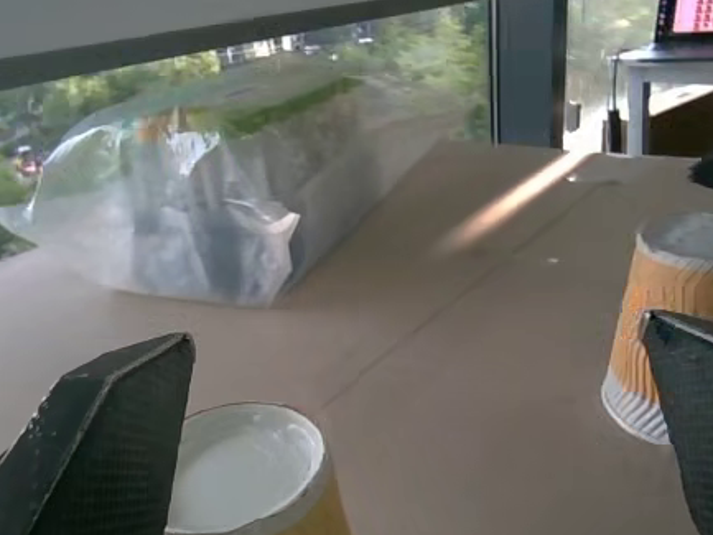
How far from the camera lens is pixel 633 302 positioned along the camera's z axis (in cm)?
27.1

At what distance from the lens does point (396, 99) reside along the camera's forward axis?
57.4 centimetres

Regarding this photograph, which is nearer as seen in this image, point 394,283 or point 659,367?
point 659,367

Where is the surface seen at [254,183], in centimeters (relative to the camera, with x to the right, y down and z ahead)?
(-6.6, -5.5, 43.0)

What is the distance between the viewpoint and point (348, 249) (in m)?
0.527

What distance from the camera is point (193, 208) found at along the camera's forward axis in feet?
1.413

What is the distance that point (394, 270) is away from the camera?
0.479 meters

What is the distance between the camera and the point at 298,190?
18.67 inches

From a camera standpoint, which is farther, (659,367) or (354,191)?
(354,191)

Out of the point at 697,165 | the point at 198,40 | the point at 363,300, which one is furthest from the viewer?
the point at 198,40

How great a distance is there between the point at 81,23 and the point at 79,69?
47 millimetres

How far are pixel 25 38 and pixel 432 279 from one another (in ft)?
1.601

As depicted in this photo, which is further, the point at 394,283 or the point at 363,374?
the point at 394,283

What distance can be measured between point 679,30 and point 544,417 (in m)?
1.421

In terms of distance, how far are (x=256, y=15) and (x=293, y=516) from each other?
81.5cm

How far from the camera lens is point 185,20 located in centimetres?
79.2

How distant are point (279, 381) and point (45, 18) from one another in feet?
1.687

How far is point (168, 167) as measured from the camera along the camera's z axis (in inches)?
16.81

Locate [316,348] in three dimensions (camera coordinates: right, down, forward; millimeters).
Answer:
(-24, 49, 391)

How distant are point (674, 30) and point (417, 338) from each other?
1.367 metres

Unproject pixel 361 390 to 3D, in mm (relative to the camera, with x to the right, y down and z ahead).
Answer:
(3, 66, 341)

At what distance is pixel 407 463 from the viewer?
0.929 ft

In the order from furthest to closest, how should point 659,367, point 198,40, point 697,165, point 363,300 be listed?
point 198,40
point 363,300
point 697,165
point 659,367
